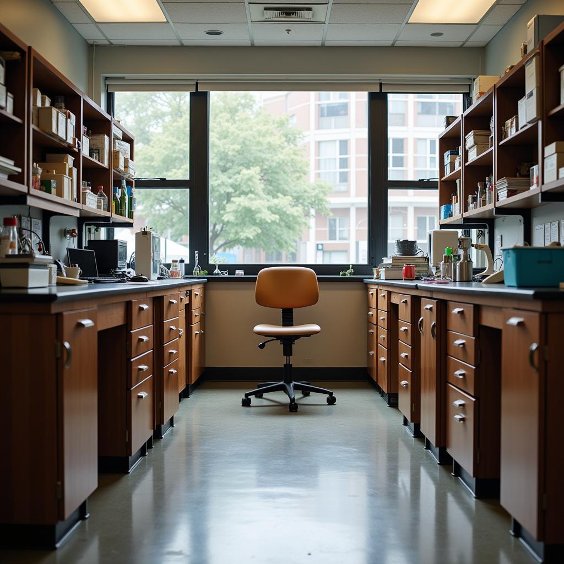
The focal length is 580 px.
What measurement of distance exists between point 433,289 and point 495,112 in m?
1.48

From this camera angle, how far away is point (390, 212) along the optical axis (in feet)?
18.5

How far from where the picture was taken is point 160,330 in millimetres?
3344

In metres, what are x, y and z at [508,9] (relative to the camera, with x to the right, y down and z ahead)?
(1.74, -2.09, 4.46)

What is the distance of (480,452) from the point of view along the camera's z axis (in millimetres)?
2416

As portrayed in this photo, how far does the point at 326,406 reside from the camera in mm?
4316

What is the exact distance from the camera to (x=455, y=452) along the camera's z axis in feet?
8.80

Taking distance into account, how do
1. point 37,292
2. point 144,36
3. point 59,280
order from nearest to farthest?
point 37,292 < point 59,280 < point 144,36

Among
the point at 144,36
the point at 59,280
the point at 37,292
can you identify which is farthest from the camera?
the point at 144,36

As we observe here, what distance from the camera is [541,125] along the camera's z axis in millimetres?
2918

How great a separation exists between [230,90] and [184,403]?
2.90 metres

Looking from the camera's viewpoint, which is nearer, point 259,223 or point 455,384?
point 455,384

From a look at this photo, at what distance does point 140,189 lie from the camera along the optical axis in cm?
557

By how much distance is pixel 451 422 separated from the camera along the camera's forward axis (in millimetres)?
2744

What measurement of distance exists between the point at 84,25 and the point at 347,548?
457cm

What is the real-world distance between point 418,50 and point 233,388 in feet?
11.4

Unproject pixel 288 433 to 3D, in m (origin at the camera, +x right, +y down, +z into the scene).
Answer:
(0.04, 0.92, 3.52)

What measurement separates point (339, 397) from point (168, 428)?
1547mm

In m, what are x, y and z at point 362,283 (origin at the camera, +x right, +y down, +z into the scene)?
(0.75, 0.02, 5.44)

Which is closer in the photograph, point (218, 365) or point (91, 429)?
point (91, 429)

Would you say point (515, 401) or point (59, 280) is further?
point (59, 280)

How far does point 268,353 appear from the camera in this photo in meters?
5.39

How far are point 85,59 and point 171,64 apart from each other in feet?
2.47
